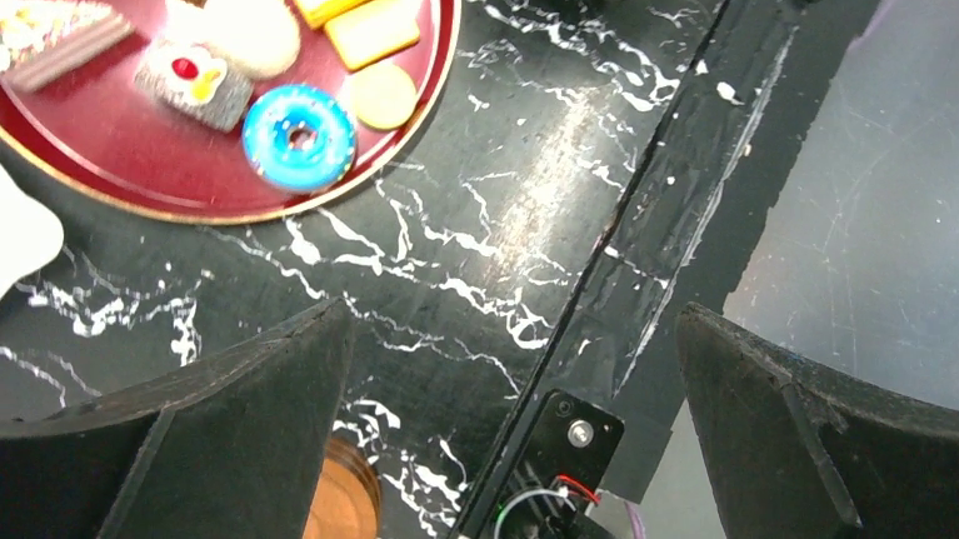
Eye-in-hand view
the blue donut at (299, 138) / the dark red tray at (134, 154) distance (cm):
10.5
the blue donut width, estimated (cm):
6.8
